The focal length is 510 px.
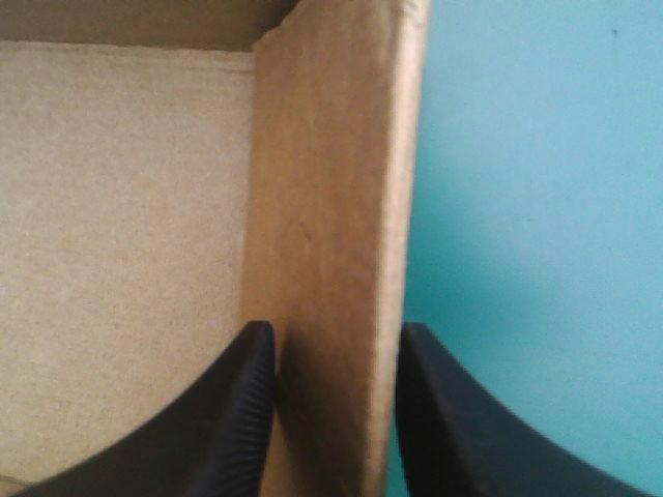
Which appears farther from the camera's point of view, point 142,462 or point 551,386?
point 551,386

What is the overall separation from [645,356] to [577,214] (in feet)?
0.168

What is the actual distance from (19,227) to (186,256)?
6.8 centimetres

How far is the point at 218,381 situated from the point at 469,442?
0.043 m

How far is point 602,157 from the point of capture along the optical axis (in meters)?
0.167

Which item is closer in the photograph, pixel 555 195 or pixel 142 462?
pixel 142 462

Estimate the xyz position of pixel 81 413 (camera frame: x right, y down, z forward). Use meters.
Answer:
(-0.097, 0.074, 0.202)

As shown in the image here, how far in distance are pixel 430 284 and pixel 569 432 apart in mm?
67

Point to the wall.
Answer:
(333, 187)

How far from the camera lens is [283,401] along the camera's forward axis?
0.132 meters

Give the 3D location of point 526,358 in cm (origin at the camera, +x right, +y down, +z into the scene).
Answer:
(6.6, 4.5, 17.4)

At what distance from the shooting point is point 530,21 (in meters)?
0.169

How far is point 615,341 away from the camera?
0.556 ft

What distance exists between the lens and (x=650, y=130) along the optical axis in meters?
0.165

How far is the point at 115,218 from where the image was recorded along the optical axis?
0.625 feet

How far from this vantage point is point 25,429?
0.686 feet

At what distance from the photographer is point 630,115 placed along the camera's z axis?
6.51 inches

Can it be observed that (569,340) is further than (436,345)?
Yes
